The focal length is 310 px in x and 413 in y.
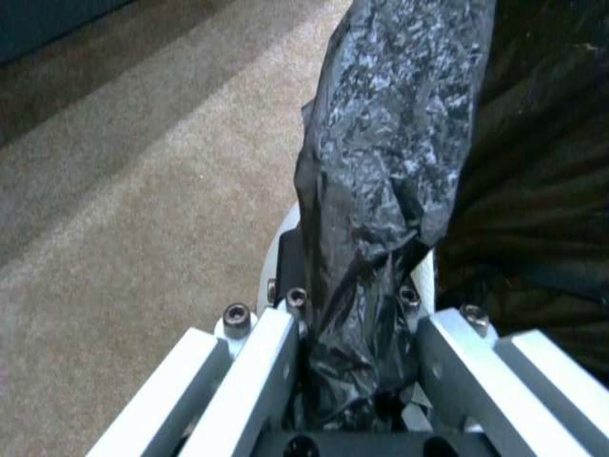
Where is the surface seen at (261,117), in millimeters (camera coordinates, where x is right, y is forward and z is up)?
(-75, 568, 149)

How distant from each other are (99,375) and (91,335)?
39mm

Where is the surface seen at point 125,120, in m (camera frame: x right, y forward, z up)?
(-0.284, 0.499, 0.127)

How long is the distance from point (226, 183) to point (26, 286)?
0.878 ft

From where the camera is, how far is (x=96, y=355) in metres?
0.365

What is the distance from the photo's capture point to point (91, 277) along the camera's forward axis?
0.396 meters

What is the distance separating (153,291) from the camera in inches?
16.04

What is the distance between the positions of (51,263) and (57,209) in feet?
0.197

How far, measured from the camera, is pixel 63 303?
0.378 meters

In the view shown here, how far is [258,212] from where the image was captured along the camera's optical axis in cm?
48.9

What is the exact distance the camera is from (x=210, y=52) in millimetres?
605

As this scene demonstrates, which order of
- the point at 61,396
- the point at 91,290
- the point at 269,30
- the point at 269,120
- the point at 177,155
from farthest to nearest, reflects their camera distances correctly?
1. the point at 269,30
2. the point at 269,120
3. the point at 177,155
4. the point at 91,290
5. the point at 61,396

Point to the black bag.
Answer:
[380,158]

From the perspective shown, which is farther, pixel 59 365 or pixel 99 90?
pixel 99 90

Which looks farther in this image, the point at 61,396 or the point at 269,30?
the point at 269,30

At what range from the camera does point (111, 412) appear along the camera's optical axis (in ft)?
1.140

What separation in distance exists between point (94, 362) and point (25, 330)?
83mm

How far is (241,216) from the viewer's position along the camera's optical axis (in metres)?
0.479
